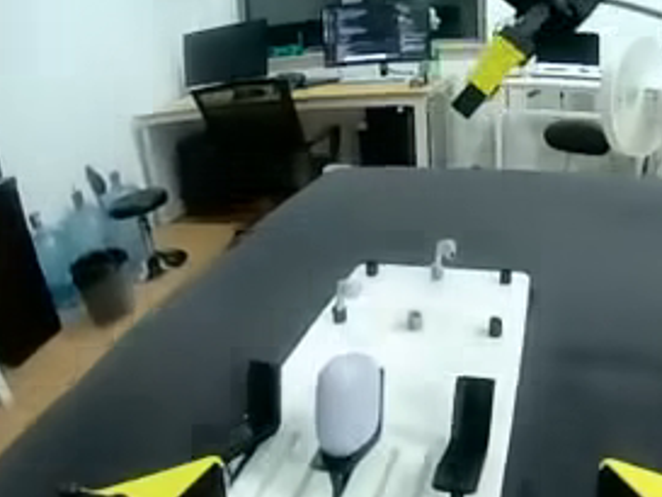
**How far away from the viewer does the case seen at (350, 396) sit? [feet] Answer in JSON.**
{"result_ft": 0.8}

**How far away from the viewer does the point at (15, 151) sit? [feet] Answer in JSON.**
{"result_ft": 6.7}

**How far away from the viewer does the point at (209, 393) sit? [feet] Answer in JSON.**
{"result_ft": 1.1}

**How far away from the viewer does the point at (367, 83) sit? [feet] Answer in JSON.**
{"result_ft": 8.0}

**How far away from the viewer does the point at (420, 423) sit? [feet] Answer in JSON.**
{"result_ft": 0.9}

